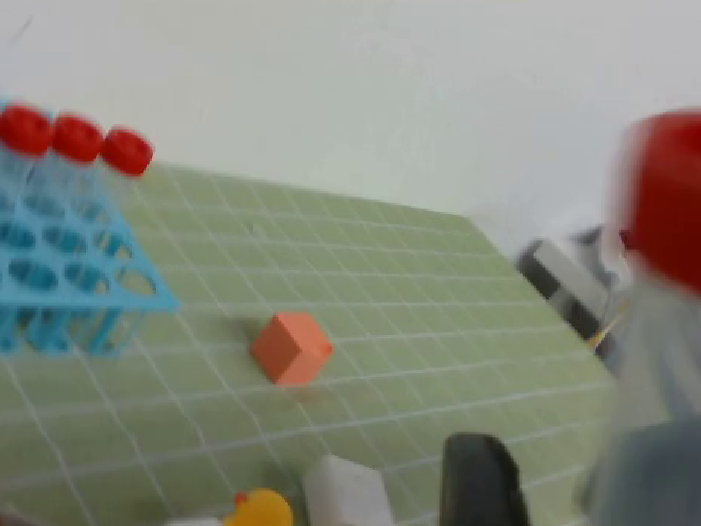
distance from camera to the surface at [330, 394]? Measure in cm. Round it. Digits only.
71
Length of the straight line joining the surface at [72, 155] and the surface at [199, 153]? Measure in cm. Round it. Digits only.
31
Which is farther away in this picture, the surface at [475, 293] or the surface at [72, 155]?
surface at [475, 293]
How far back from the lens is the surface at [72, 417]? Measure in cm. Round it. Digits only.
52
For the surface at [179, 453] and the surface at [199, 153], whose distance to the camera is larger?
surface at [199, 153]
From this vantage point, how far off is the surface at [276, 446]? Measure in cm. Round it. Digits only.
61
